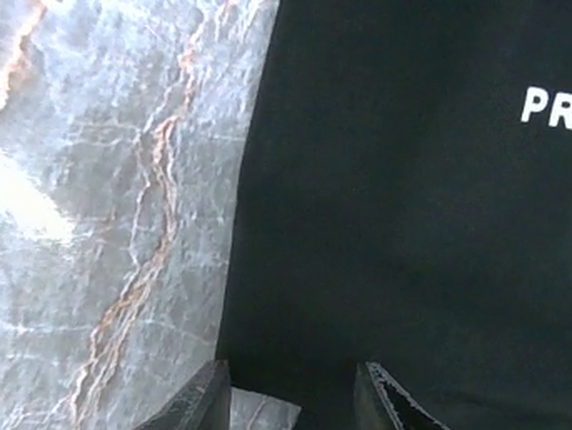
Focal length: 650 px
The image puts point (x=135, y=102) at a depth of 0.14 m.
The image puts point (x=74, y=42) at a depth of 0.14 m.
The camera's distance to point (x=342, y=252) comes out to 0.15 m.
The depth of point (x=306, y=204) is 0.15 m.
